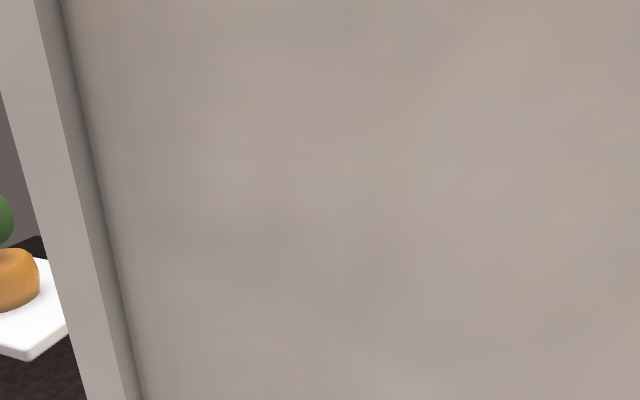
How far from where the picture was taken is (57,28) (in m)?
0.380

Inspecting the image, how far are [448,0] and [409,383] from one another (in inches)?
15.62

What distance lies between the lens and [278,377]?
476 mm

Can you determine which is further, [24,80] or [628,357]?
[24,80]

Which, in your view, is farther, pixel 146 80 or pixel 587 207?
pixel 146 80

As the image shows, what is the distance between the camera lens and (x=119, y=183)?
0.441 m

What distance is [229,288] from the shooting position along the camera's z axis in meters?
0.448

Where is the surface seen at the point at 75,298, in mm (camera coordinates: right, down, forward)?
(-336, 135, 492)

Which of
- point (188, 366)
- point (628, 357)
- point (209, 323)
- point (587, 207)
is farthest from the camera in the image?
point (188, 366)

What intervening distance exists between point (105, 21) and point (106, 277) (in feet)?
1.033

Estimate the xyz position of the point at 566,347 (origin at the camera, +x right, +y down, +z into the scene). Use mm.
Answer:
(242, 145, 351)

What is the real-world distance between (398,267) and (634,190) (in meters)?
0.208

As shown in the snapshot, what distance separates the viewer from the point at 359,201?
36.1 cm

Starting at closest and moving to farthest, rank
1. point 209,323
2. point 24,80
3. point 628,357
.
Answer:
point 628,357 → point 24,80 → point 209,323

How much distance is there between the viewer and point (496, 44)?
0.932ft

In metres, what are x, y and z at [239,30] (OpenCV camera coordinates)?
(-0.076, -0.160, 0.337)

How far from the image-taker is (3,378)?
5.463ft

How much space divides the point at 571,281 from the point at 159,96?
44.8 centimetres

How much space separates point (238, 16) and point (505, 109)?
0.252m

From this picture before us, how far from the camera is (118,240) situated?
0.474 meters

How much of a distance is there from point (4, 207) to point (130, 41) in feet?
2.186

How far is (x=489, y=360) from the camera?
38.0cm
